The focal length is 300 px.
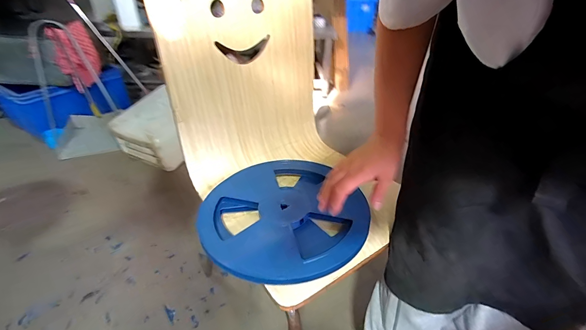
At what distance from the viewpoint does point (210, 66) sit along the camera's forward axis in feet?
2.103

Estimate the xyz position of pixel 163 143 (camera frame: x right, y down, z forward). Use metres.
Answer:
(-0.543, -0.090, 1.268)

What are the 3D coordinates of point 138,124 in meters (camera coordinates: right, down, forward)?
(-0.646, -0.167, 1.262)

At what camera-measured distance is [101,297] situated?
2.893 feet

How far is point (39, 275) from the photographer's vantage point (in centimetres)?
92.0

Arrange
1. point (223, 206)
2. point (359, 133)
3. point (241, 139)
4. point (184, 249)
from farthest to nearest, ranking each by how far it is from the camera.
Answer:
point (359, 133)
point (184, 249)
point (241, 139)
point (223, 206)

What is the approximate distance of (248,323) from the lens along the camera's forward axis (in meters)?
0.837

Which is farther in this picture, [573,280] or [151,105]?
[151,105]

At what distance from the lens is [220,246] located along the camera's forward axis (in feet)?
1.673

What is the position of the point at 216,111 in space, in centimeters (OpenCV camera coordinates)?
(-17.4, -12.2, 68.9)

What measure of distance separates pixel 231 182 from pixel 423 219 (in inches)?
15.83

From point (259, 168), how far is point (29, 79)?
1.373 metres

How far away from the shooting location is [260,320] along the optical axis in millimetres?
846

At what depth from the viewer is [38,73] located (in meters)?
1.370

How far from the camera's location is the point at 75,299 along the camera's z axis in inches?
34.40

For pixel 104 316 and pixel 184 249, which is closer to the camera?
pixel 104 316

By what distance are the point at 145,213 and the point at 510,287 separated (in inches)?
44.26

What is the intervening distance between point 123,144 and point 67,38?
534 mm

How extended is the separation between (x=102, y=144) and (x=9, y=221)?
55.2 cm

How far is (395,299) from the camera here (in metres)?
0.574

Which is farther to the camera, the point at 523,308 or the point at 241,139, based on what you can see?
the point at 241,139

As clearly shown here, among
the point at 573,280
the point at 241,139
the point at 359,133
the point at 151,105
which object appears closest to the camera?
the point at 573,280

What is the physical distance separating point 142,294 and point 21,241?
512mm
